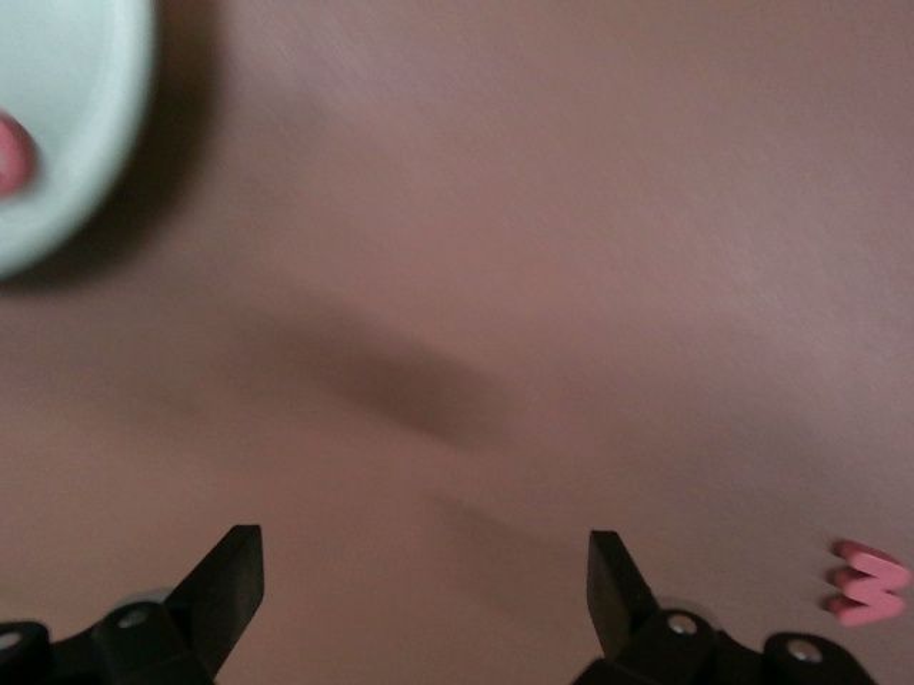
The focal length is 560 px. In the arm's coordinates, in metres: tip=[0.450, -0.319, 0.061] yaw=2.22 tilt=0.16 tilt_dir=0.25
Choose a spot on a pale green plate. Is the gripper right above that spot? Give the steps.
Pale green plate: pixel (80, 129)
Spot straight below the gripper: (446, 460)
Offset right in the image ≈ -0.130 m
Offset up in the image ≈ 0.133 m
Image right, in the arm's axes = (cos(yaw), sin(yaw)) = (cos(2.22), sin(2.22)) = (-0.605, 0.797)
Image up, in the arm's axes = (-sin(yaw), cos(yaw)) = (-0.797, -0.605)
Move = offset right * image right + offset up * image up = -0.130 * (-0.605, 0.797) + 0.133 * (-0.797, -0.605) = (-0.027, -0.184) m
New position = tip + move = (0.450, -0.319) + (-0.027, -0.184) = (0.423, -0.503) m
Distance to move = sqrt((-0.027)^2 + (-0.184)^2) = 0.186 m
Lined up (within 0.02 m)? 0.186 >= 0.02, so no
